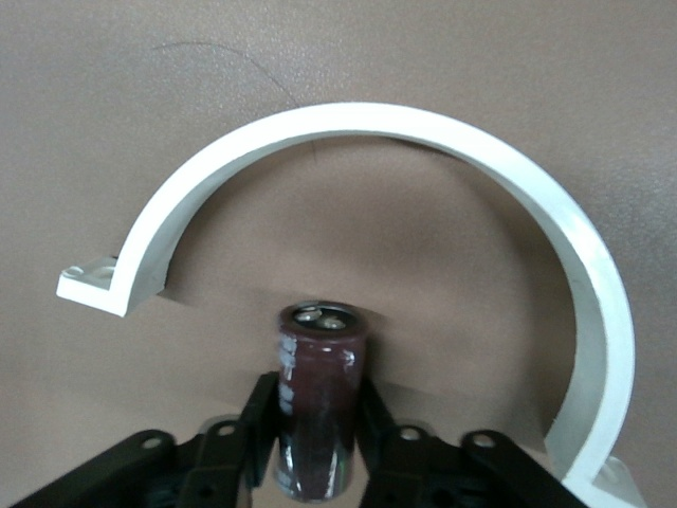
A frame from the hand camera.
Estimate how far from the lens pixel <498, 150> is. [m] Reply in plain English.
The depth is 0.104 m.
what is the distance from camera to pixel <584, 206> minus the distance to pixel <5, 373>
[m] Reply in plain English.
-0.048 m, approximately.
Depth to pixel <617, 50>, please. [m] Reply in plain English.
0.114 m.
